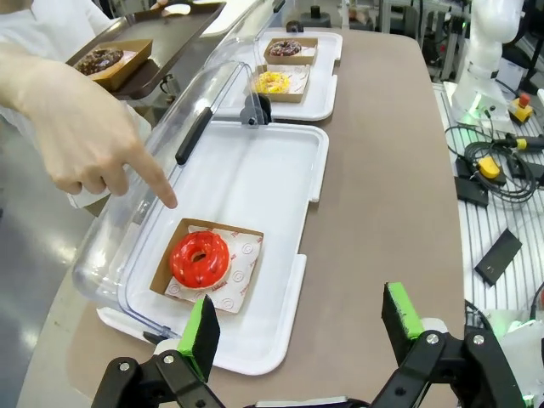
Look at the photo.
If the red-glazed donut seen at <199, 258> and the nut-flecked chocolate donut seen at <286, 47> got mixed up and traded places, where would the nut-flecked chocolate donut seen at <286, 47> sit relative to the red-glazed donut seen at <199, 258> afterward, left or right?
Left
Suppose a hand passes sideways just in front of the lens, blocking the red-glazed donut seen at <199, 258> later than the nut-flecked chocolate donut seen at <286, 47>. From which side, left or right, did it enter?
Right
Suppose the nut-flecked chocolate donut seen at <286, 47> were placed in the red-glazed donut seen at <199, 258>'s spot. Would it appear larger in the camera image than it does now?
Yes
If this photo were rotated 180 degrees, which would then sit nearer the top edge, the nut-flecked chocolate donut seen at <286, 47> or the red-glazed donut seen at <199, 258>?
The red-glazed donut
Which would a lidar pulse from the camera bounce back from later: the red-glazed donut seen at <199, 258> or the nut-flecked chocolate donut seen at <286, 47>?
The nut-flecked chocolate donut
